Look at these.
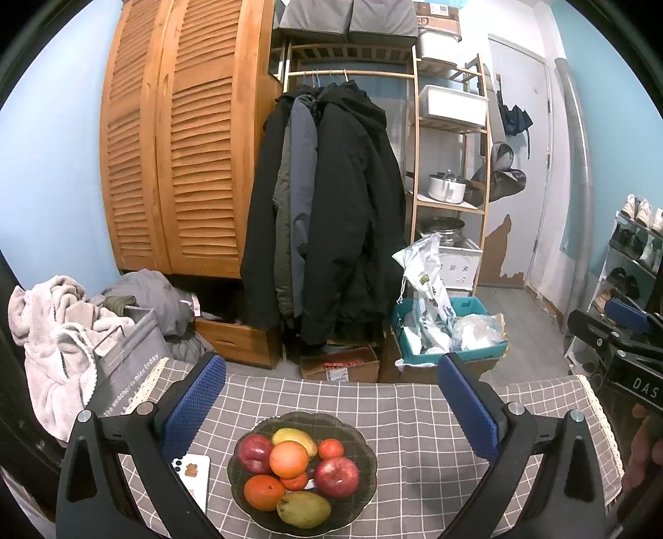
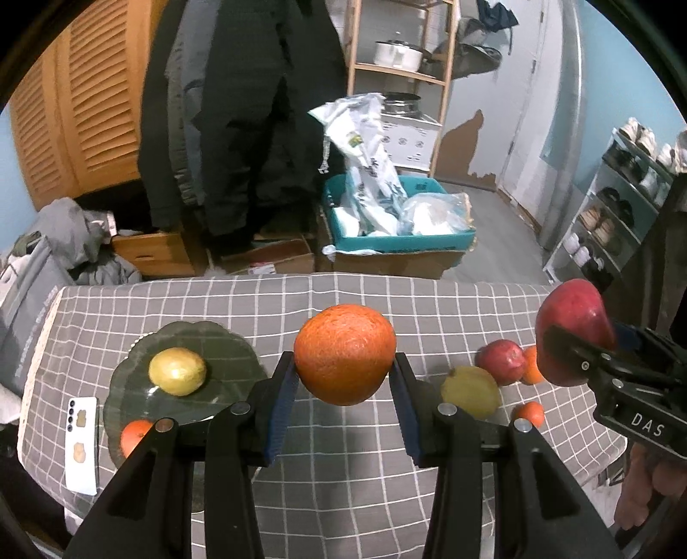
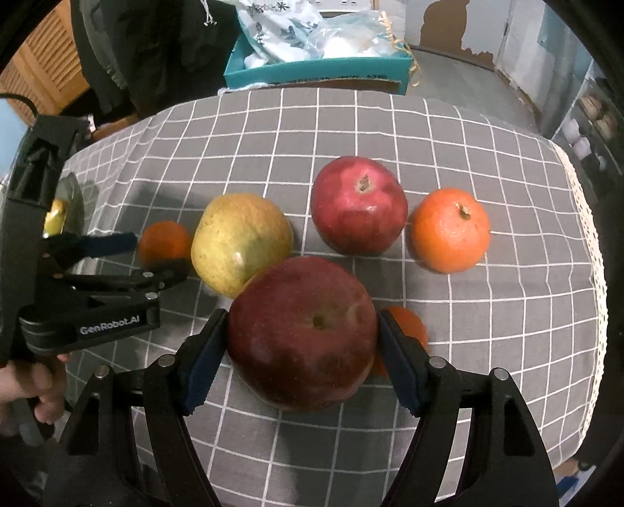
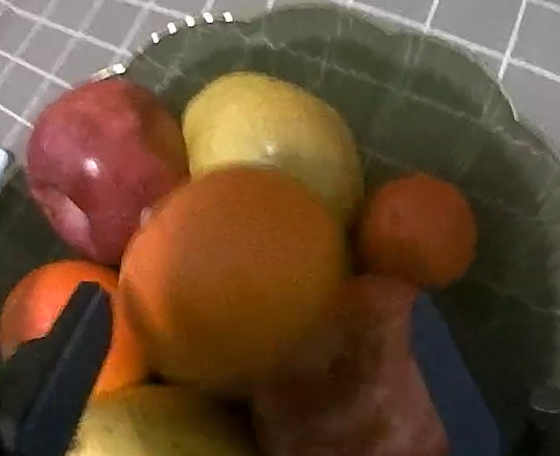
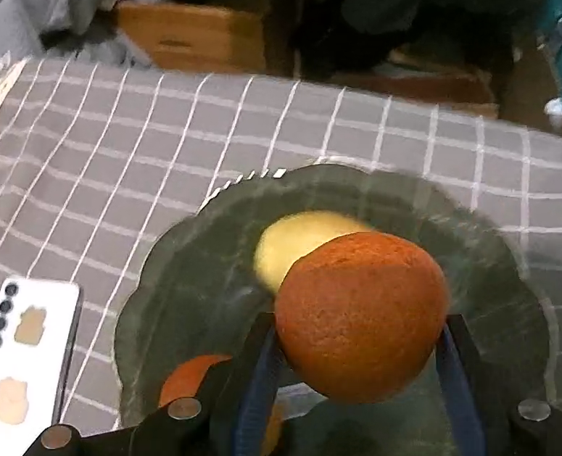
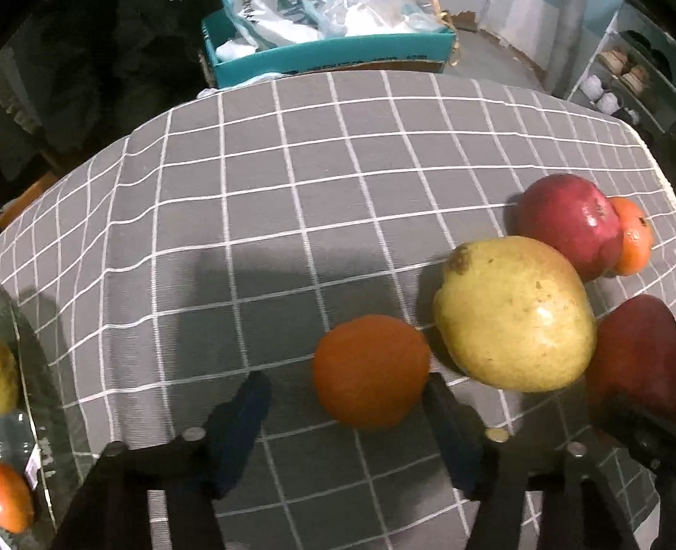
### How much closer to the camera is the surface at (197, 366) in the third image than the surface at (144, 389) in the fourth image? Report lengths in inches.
4.1 inches.

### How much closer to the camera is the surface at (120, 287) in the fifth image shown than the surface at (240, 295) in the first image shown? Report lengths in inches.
33.1 inches.

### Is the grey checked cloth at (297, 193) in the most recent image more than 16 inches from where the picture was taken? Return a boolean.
False

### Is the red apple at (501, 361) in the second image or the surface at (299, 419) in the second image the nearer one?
The surface at (299, 419) in the second image.

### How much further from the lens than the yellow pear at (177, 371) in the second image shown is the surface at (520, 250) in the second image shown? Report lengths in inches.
37.7 inches.

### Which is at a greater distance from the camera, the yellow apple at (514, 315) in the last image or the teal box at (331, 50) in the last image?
The teal box.

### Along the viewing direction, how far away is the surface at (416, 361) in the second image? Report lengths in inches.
13.9 inches.

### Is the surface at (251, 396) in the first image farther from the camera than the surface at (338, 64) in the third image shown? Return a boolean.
True

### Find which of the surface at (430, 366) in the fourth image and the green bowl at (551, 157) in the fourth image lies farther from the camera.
The green bowl at (551, 157) in the fourth image.

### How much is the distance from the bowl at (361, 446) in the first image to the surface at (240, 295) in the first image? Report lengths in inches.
37.1 inches.

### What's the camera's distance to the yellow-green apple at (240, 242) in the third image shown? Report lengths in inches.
5.2 inches.

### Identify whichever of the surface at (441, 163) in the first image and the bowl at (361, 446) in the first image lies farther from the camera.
The surface at (441, 163) in the first image.

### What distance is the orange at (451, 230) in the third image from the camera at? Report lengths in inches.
5.2 inches.

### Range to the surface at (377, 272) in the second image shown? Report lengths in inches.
24.3 inches.

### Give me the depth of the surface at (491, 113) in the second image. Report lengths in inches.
48.7 inches.

